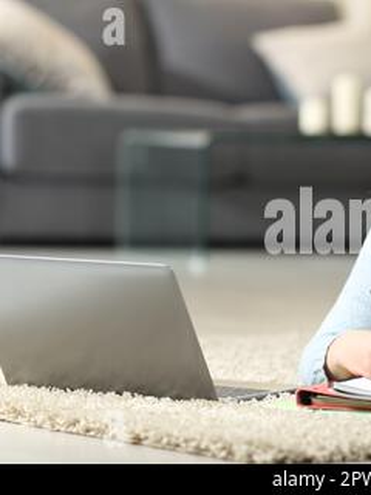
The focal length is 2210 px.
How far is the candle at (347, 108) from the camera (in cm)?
710.0
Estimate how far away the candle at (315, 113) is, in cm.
696.4
